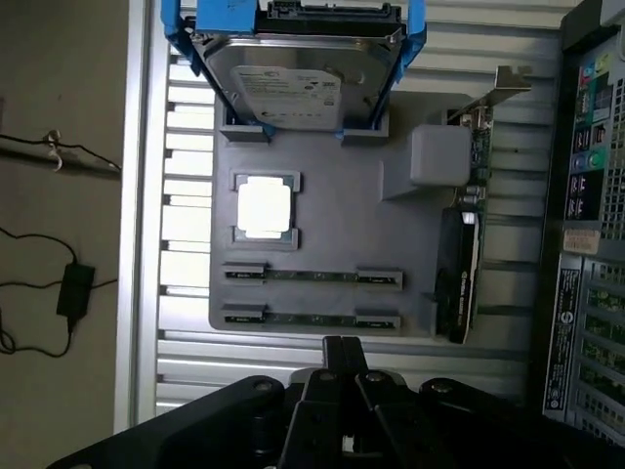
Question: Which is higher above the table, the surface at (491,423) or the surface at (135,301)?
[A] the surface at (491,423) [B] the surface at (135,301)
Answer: A

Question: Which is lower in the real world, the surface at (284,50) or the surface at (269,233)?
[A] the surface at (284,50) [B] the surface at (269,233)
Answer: B

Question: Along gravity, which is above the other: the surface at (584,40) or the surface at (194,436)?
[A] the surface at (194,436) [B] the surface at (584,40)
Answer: A

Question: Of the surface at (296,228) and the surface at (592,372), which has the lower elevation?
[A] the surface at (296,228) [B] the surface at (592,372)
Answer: A

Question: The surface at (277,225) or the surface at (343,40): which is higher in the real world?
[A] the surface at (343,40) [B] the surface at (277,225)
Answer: A

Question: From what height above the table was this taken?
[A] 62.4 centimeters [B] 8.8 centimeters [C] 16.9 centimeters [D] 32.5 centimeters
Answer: D

